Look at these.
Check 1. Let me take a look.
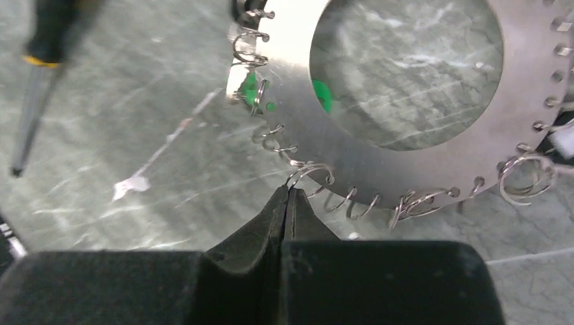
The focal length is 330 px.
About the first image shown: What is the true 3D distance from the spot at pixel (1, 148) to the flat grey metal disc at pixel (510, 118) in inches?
13.6
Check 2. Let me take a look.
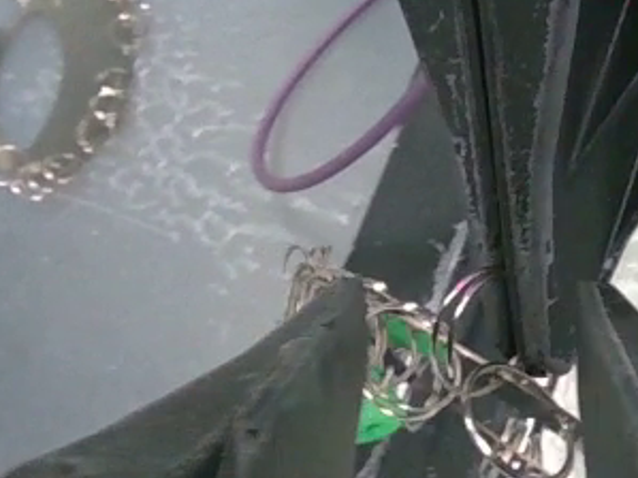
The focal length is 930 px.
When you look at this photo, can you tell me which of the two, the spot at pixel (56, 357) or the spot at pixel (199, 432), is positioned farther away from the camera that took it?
spot at pixel (56, 357)
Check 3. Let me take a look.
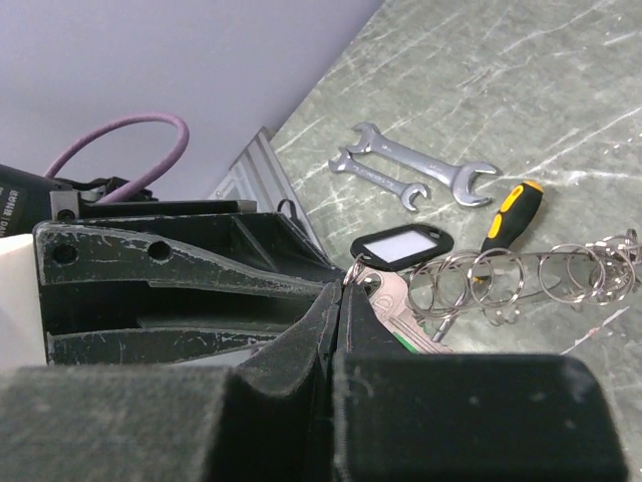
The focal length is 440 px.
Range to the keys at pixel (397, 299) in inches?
6.1
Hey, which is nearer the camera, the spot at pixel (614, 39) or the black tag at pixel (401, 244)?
black tag at pixel (401, 244)
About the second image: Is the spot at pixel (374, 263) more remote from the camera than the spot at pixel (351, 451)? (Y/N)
Y
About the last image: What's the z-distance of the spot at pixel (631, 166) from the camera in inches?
13.2
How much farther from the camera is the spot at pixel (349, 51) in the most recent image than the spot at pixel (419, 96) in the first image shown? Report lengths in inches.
18.1
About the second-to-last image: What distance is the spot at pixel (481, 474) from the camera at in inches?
15.8
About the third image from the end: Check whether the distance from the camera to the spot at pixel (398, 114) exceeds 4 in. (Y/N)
Y
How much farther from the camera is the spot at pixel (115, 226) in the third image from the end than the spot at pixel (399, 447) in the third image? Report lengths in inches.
8.5
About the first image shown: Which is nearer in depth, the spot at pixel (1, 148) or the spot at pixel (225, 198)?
spot at pixel (225, 198)
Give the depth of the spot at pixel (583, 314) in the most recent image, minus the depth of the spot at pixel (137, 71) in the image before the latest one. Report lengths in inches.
-10.3
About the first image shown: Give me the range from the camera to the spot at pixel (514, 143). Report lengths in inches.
5.8
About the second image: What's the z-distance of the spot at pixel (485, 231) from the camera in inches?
6.1
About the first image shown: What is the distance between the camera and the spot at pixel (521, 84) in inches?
5.6
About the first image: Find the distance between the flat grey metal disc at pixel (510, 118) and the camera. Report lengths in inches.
5.8
